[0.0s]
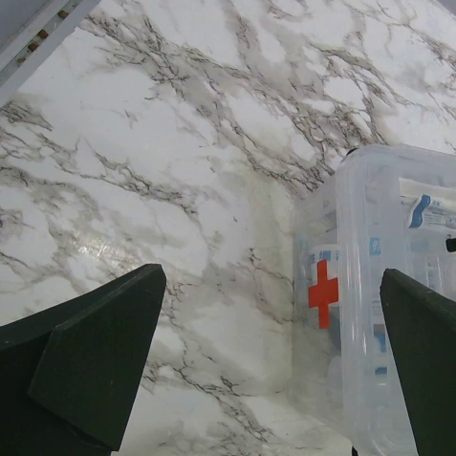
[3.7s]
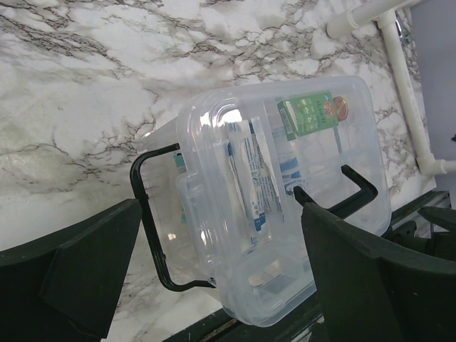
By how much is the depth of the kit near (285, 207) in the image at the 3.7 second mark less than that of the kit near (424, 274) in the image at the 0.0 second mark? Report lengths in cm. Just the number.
8.3
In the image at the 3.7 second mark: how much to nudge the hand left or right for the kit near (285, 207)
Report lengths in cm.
right by 4.8
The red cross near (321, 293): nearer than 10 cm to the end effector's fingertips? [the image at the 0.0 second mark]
nope
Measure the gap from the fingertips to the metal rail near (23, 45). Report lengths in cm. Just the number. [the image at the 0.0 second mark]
36.4
